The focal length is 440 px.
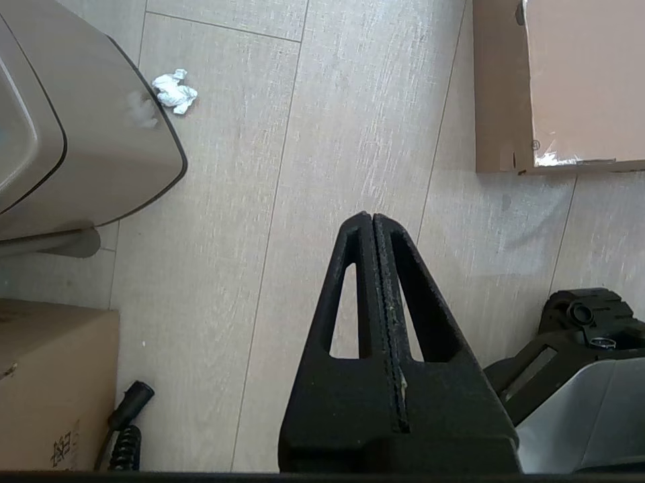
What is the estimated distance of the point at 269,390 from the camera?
663 millimetres

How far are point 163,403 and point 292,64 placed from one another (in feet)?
1.75

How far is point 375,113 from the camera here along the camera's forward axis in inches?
23.83

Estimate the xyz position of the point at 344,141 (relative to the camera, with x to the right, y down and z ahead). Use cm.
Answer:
(3.1, -14.0, 61.3)

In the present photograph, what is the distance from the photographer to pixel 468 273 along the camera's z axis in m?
0.61

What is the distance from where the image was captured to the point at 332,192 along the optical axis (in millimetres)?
626

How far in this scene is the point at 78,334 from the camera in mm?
535

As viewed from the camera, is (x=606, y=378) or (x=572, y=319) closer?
(x=606, y=378)

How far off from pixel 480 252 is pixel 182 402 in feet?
1.62

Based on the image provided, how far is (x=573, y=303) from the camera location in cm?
54.9

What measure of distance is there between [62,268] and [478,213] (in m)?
0.60

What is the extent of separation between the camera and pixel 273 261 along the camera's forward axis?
25.36 inches

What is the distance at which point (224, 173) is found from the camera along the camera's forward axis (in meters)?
0.62

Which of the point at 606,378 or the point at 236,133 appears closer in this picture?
the point at 606,378

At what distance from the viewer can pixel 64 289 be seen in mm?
649

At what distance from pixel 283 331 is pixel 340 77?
37.5cm

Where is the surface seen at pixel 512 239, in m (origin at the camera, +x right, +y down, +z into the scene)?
(0.266, -0.003, 0.604)

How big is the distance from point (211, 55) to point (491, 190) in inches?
16.71

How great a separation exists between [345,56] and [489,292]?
38.4 centimetres

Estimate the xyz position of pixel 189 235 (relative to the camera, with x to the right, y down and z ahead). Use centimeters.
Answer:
(-19.3, -0.8, 63.7)
